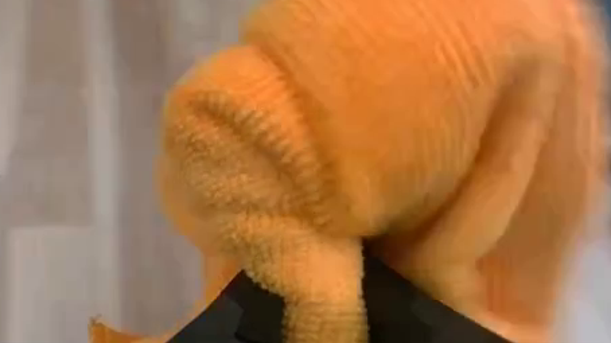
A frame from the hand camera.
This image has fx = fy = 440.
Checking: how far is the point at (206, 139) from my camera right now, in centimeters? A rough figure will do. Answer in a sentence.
Relative to the camera, the point at (206, 139) sits at a depth of 9 cm.
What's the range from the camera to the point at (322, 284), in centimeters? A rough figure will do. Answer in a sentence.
Measured from the camera, the point at (322, 284) is 8 cm away.
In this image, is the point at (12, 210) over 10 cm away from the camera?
Yes
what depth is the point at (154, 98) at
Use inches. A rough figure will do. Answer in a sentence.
Measured from the camera, the point at (154, 98) is 12 in away.
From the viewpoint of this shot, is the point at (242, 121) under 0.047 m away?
No
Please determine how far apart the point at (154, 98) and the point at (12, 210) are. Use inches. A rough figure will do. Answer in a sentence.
The point at (154, 98) and the point at (12, 210) sit about 5 in from each other.
